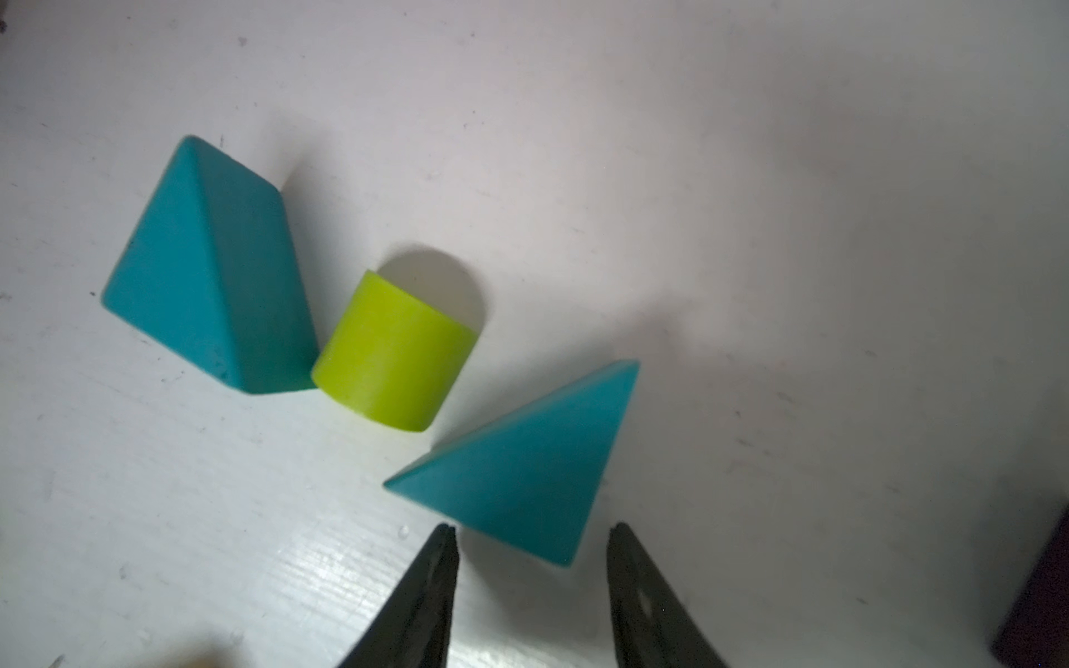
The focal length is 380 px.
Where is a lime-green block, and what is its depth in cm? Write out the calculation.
Pixel: (395, 353)
Opposite edges: (336, 326), (449, 389)
Span in the image = sqrt((449 - 336)^2 + (389 - 326)^2) = 129 px
Real span ≈ 3.1 cm
Distance from the camera = focal length * real span / span in the image = 380 * 3.1 / 129 = 9.1 cm
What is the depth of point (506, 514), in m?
0.075
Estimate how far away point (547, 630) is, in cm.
10.0
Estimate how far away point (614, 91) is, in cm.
10.8
